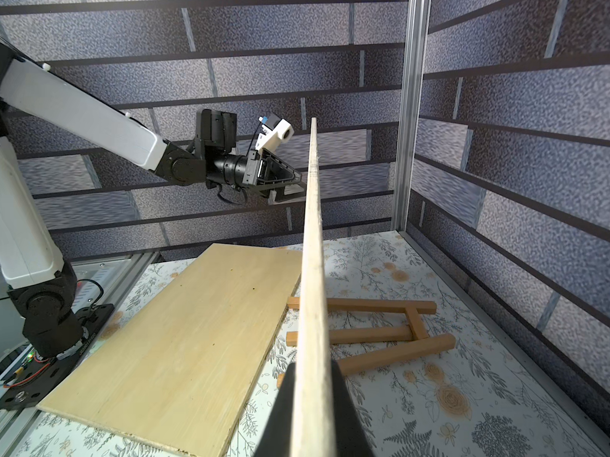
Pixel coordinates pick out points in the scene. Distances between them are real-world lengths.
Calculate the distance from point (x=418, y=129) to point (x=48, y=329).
About 0.855 meters
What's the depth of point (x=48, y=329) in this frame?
About 0.422 meters
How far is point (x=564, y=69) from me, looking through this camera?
About 0.331 meters
